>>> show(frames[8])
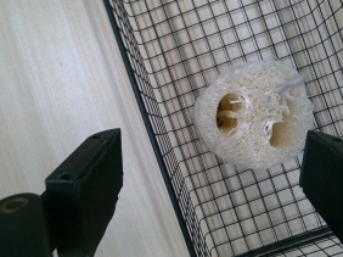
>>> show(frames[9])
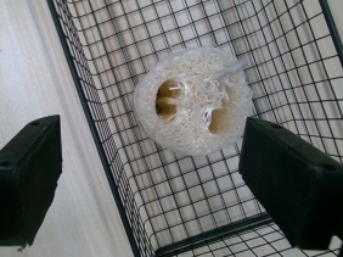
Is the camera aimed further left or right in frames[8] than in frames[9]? left
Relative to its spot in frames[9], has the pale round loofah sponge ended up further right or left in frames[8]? right
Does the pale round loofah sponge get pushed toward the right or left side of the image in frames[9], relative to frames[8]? left
